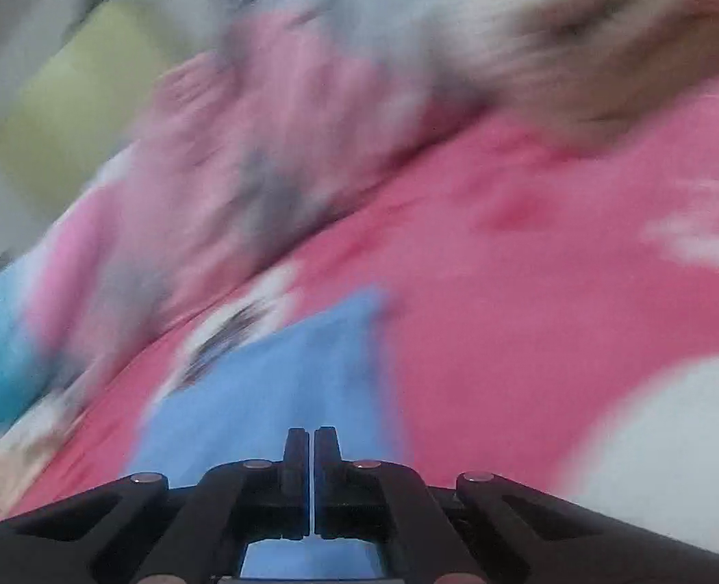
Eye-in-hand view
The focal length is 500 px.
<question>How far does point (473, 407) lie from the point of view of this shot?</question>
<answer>21.8 centimeters</answer>
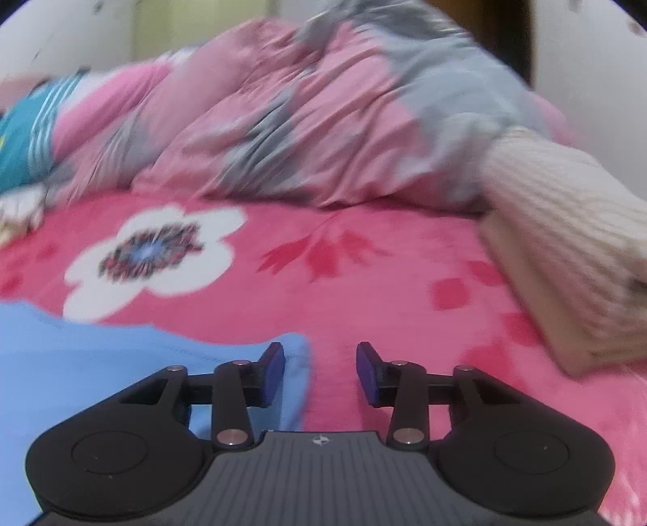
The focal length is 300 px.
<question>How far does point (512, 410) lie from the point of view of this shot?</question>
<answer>6.1 centimeters</answer>
